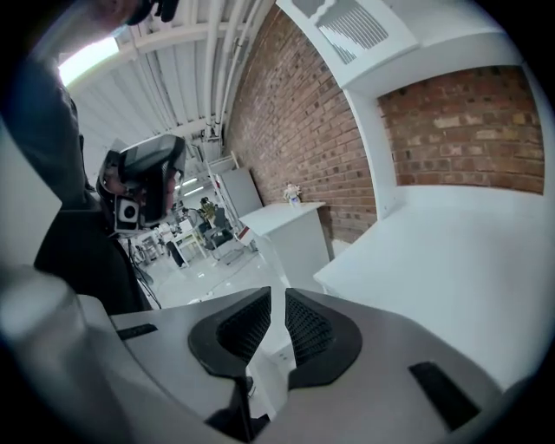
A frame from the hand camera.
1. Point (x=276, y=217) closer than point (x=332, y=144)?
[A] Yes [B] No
B
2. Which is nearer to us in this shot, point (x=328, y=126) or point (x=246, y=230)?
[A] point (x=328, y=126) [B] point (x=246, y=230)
A
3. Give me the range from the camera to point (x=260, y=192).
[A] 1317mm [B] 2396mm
B
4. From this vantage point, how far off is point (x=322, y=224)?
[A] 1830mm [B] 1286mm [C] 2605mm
B
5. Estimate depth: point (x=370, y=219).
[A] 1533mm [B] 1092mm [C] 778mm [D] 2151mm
C
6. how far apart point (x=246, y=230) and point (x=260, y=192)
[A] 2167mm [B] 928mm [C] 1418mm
B
